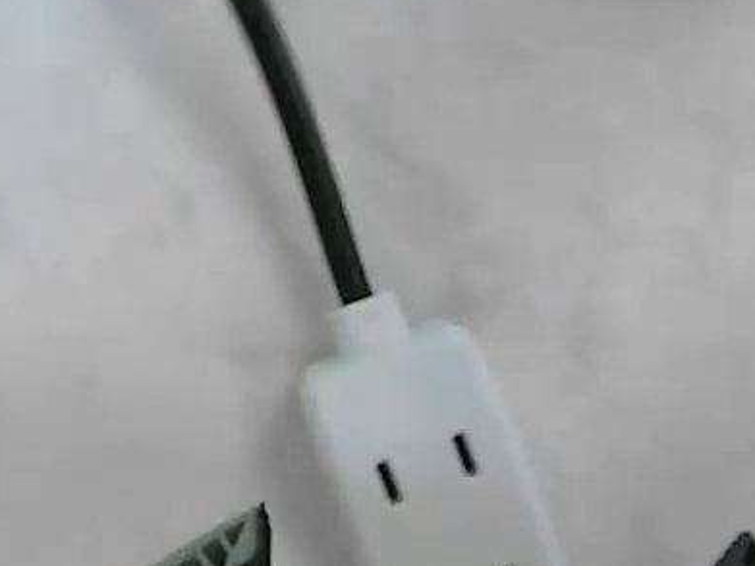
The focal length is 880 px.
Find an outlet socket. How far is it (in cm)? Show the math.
Position in the image: (435, 495)
Edge pixels: (342, 508), (519, 436)
Apparent size = √((519 − 342)² + (508 − 436)²) = 191 px
Actual size ≈ 2.9 cm
Depth = focal length × actual size ÷ apparent size = 880 × 2.9 ÷ 191 = 13.4 cm
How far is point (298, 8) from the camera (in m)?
0.122
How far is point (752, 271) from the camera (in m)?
0.131
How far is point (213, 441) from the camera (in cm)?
13.9
